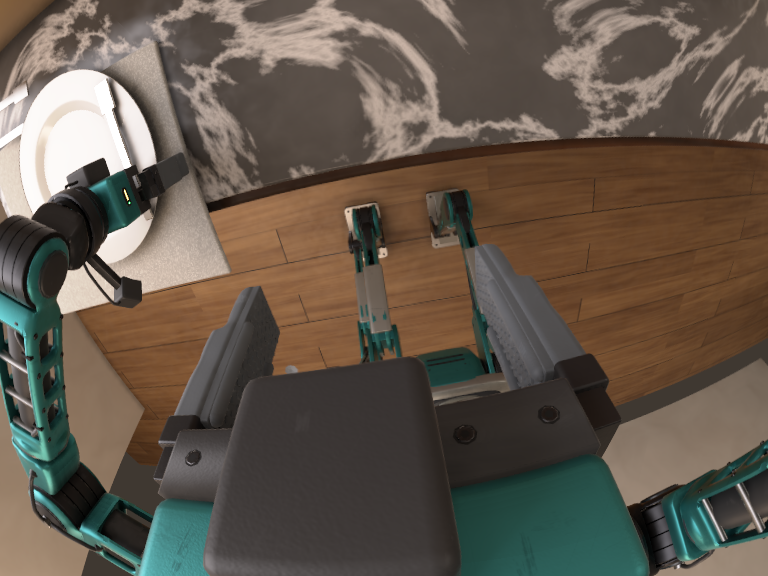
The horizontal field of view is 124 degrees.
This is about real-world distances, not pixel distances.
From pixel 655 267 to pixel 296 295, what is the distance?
5.457 feet

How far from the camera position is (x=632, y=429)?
204.9 centimetres

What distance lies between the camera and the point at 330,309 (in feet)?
4.600

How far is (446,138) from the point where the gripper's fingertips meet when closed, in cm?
28.9

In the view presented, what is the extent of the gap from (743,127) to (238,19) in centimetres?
78.2

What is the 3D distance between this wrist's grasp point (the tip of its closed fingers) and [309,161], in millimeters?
281

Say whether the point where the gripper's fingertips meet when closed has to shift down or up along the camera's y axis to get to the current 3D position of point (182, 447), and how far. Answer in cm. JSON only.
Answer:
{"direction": "down", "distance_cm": 3.7}

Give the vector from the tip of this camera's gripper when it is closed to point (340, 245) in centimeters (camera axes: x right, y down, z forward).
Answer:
(-14.9, -15.3, 109.6)

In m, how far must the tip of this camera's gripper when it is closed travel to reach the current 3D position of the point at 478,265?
0.049

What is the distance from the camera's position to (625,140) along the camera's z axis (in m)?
0.411

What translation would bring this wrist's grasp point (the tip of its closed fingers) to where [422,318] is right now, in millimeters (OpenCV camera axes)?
(164, 123, 1291)

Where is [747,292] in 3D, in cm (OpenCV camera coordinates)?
(249.9, 3.1, 153.0)

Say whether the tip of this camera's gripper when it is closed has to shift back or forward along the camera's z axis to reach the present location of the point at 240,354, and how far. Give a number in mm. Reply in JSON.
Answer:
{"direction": "back", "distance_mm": 42}

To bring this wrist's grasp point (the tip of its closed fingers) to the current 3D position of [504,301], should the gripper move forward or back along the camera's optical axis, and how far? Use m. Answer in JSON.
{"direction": "back", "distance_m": 0.045}

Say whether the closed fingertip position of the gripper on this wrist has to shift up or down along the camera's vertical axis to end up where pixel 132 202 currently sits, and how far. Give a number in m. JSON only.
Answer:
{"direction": "up", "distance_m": 0.081}

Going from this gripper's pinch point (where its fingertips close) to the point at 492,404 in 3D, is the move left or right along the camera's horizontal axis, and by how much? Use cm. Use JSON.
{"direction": "right", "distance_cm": 2.9}

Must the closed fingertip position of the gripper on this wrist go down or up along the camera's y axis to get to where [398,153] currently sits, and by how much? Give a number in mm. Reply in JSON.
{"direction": "up", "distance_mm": 155}

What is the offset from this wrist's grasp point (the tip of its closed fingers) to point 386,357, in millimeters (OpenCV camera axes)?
(17, 306, 1399)

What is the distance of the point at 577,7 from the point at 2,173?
2.837 feet

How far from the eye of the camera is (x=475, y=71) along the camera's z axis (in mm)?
335
